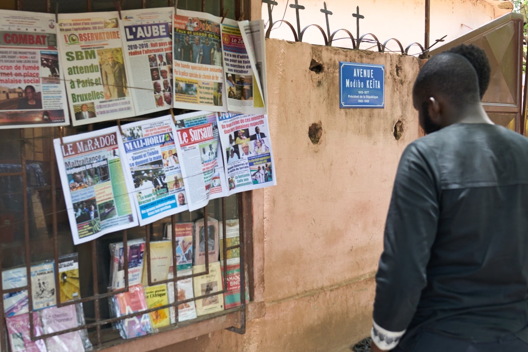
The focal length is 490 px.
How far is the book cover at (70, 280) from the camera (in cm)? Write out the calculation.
Edges: (67, 254), (69, 301)
Physical size ≈ 23.2 cm
Apparent size = √((69 − 67)² + (301 − 254)²) = 47 px
Distance = focal length × physical size / apparent size = 490 × 23.2 / 47 = 241.9 cm
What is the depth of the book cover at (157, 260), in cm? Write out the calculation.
Edges: (151, 241), (147, 285)
Physical size ≈ 24.5 cm
Apparent size = √((151 − 147)² + (285 − 241)²) = 44 px
Distance = focal length × physical size / apparent size = 490 × 24.5 / 44 = 272.8 cm
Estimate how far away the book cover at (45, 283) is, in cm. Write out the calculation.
Edges: (42, 263), (44, 308)
Physical size ≈ 21.5 cm
Apparent size = √((44 − 42)² + (308 − 263)²) = 45 px
Distance = focal length × physical size / apparent size = 490 × 21.5 / 45 = 234.1 cm
